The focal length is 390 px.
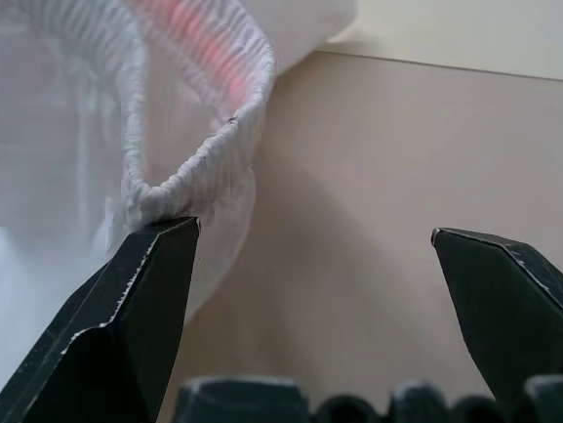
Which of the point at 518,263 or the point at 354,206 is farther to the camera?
the point at 354,206

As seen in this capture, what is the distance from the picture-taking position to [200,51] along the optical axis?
0.127 meters

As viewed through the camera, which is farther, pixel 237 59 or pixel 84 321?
pixel 237 59

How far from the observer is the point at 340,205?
18.2cm

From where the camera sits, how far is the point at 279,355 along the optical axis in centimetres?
13.7

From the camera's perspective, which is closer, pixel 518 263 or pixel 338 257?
pixel 518 263

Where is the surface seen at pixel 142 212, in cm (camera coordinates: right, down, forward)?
(-3.0, 0.0, 8.4)

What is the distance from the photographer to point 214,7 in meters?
0.119

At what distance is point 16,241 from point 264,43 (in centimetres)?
13.7

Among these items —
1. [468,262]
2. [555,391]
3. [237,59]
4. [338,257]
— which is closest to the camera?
[555,391]

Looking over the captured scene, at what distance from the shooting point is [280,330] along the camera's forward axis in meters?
0.142

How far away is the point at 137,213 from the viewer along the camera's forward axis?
3.31 inches

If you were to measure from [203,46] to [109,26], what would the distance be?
0.029m

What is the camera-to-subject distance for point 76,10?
12.0 centimetres

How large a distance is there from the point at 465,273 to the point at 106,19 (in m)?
0.125

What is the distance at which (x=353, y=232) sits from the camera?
0.172 meters

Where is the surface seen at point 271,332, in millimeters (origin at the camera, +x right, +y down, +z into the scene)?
(-3, 44, 141)

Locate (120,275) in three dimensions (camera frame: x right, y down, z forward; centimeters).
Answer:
(-2.7, 1.1, 6.5)

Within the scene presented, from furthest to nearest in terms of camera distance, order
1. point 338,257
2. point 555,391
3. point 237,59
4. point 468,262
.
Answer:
point 338,257
point 237,59
point 468,262
point 555,391

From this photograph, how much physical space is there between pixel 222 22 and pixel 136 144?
51mm

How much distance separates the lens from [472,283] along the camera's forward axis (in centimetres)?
8.2

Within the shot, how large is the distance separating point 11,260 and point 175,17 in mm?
124

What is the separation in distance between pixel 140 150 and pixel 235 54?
1.84 inches
